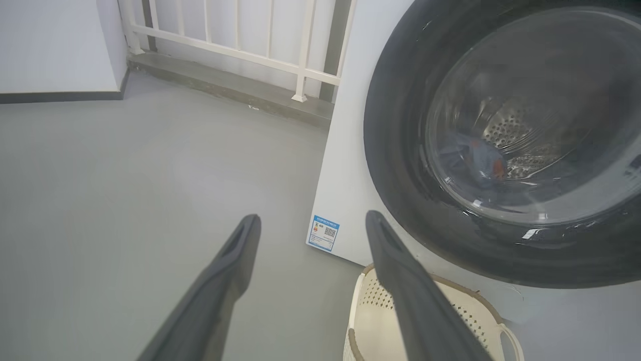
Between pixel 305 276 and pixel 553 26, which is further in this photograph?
pixel 305 276

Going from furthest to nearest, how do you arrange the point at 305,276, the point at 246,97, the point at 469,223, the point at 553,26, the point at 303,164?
the point at 246,97, the point at 303,164, the point at 305,276, the point at 469,223, the point at 553,26

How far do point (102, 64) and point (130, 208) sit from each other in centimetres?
85.5

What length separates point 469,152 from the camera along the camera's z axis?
443mm

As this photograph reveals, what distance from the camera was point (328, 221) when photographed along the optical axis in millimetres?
565

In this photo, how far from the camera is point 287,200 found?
2.562ft

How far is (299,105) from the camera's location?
3.862 feet

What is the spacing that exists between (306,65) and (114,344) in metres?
1.073

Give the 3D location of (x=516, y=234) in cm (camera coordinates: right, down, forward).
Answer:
(33.5, 10.2, 40.1)

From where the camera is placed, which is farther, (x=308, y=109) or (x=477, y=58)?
(x=308, y=109)

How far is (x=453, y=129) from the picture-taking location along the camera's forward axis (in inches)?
16.70

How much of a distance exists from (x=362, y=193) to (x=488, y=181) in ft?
0.764

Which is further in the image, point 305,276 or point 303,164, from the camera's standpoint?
point 303,164

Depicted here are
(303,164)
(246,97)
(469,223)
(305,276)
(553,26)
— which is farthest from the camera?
(246,97)

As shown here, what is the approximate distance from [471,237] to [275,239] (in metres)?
0.454

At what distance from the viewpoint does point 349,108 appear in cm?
41.1

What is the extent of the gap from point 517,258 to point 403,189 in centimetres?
22.9

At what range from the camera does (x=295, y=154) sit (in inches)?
39.95

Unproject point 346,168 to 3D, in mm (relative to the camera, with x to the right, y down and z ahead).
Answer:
(52, -13, 474)

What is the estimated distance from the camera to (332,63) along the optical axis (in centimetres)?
106.2

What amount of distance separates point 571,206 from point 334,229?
429mm

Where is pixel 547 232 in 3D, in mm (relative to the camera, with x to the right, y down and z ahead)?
(375, 94, 384)

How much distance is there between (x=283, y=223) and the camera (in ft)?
2.301
